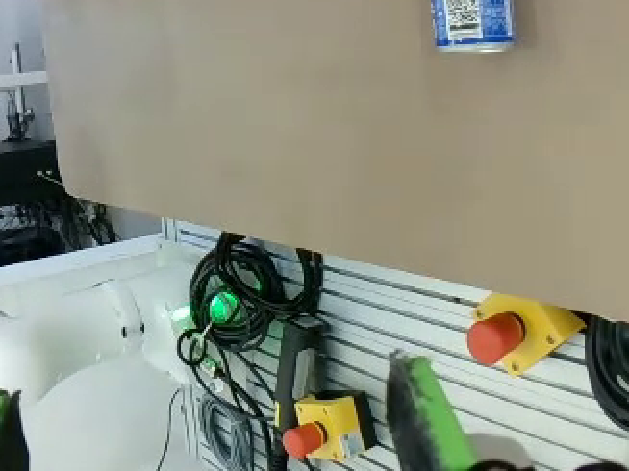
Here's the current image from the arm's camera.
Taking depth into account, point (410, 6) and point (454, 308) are 328 mm apart.
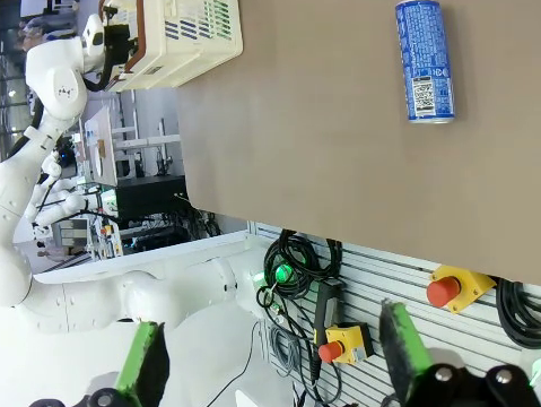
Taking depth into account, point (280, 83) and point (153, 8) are 269 mm apart.
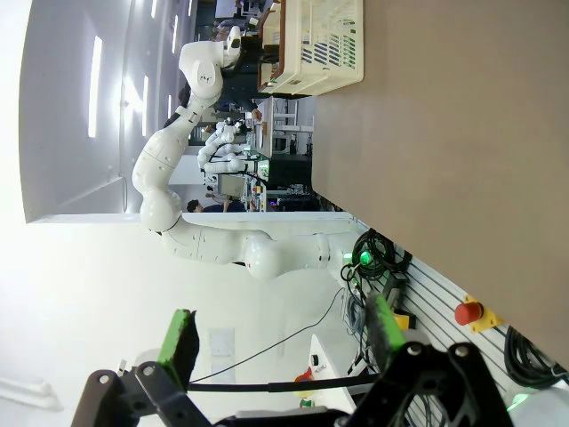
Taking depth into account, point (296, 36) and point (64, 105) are 2461 mm apart.
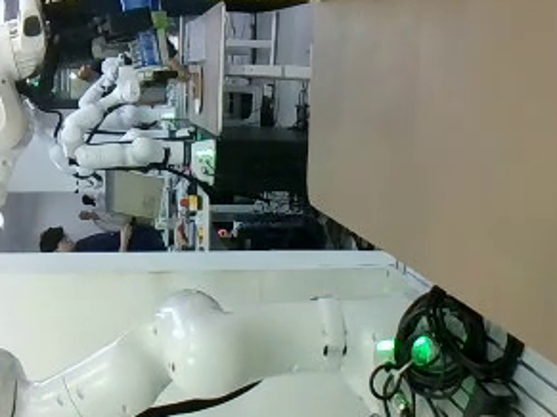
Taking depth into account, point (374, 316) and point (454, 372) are 166 mm apart.
